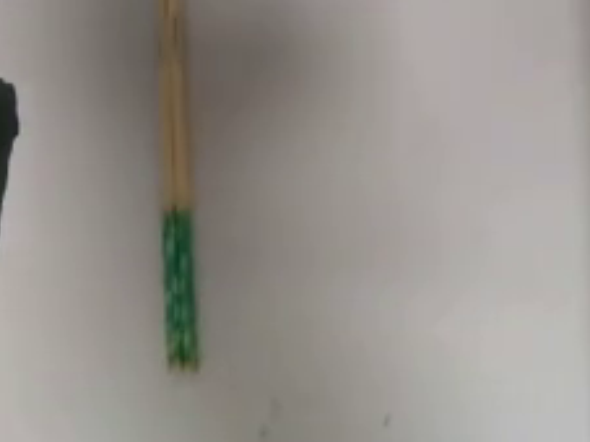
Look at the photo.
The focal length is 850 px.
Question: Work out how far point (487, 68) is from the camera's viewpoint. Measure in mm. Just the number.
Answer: 421

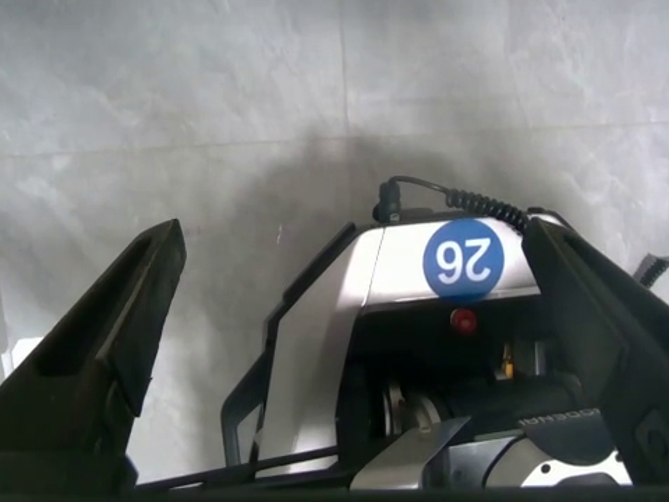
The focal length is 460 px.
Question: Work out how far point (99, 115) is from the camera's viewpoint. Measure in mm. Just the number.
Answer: 675

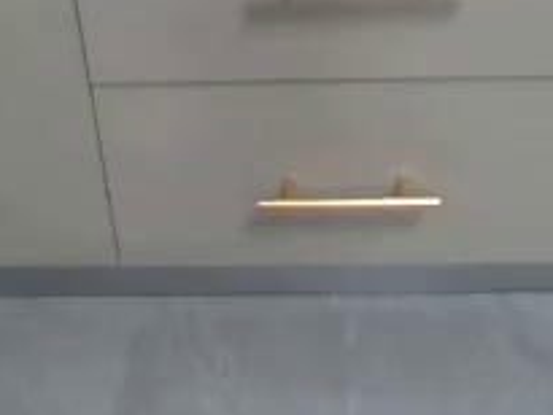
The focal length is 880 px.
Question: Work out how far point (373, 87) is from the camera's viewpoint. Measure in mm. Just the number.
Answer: 704

